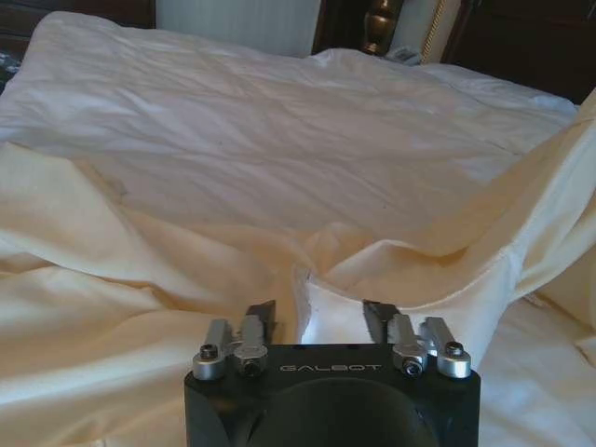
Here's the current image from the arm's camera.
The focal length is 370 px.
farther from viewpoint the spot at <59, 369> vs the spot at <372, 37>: the spot at <372, 37>
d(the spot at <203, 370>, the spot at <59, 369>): 0.11 meters
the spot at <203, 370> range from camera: 0.12 meters
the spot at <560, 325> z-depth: 0.37 meters
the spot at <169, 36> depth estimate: 1.37 meters
